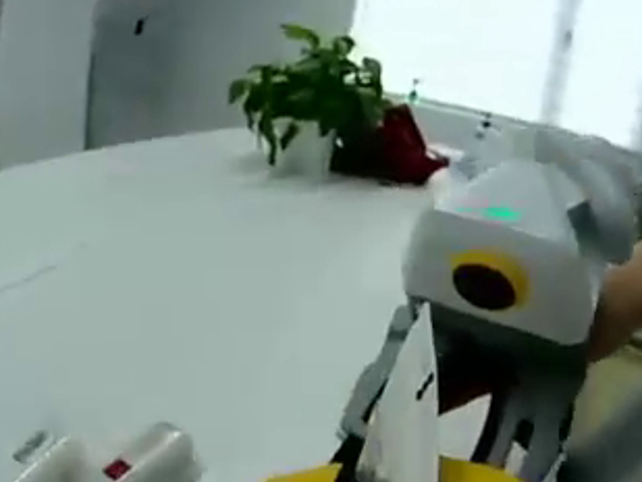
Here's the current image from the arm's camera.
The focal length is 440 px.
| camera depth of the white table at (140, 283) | 0.48 meters |
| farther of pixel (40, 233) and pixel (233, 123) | pixel (233, 123) |
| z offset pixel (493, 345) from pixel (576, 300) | 0.04 meters |
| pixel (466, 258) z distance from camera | 0.14 meters |
